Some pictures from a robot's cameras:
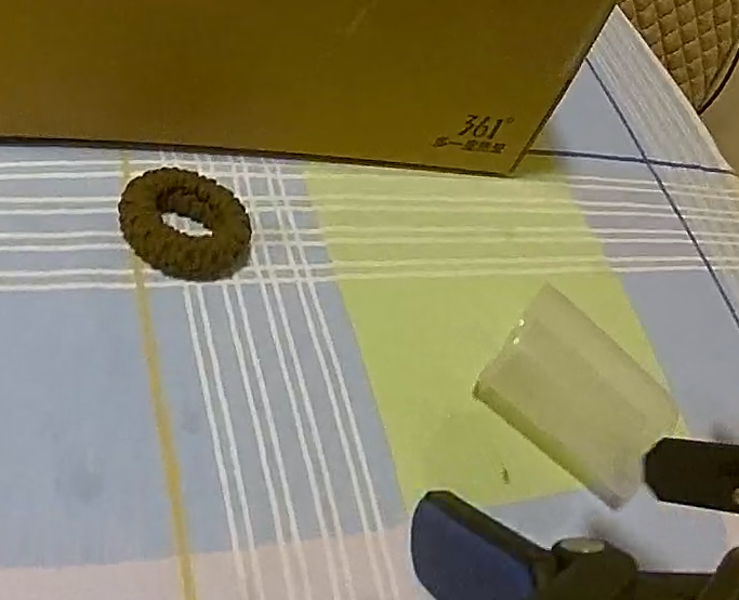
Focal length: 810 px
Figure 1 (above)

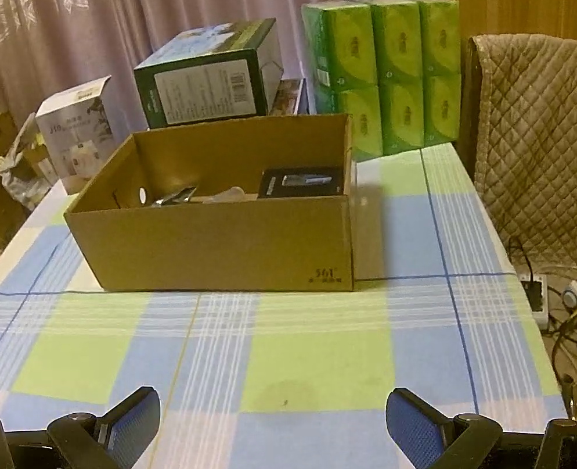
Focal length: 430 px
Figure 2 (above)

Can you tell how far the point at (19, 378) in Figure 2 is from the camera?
441 mm

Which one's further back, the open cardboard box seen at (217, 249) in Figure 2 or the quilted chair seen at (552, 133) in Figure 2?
the quilted chair

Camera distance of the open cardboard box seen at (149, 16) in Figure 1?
260 mm

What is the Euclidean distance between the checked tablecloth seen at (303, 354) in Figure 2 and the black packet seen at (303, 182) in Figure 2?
260 mm

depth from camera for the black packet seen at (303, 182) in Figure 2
606 mm

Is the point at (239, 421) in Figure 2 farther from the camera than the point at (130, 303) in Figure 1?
yes

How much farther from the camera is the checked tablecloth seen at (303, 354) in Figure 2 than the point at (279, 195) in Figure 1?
105 mm

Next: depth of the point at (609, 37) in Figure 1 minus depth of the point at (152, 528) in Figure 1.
304 mm

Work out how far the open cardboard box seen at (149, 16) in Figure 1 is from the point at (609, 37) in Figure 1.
376 mm

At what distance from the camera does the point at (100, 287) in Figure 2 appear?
559 mm

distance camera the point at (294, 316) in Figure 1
294 mm

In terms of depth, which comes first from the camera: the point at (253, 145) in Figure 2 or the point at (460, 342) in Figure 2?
the point at (460, 342) in Figure 2

